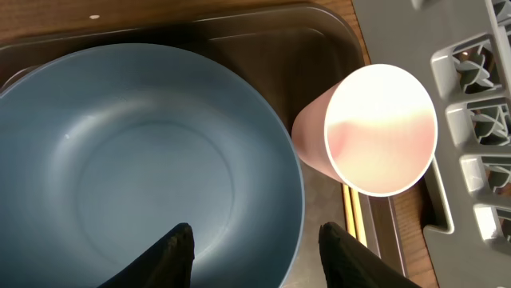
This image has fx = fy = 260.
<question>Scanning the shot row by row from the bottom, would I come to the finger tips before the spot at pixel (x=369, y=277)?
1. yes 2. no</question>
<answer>2. no</answer>
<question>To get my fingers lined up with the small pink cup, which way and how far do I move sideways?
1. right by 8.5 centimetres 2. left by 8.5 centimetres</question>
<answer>1. right by 8.5 centimetres</answer>
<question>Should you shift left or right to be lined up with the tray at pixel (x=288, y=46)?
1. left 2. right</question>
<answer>2. right</answer>
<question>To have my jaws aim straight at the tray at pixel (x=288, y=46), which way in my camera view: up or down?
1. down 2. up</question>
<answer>2. up</answer>
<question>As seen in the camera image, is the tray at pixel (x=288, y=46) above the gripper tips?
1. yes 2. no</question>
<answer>1. yes</answer>
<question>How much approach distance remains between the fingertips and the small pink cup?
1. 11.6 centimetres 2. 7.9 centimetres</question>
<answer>1. 11.6 centimetres</answer>
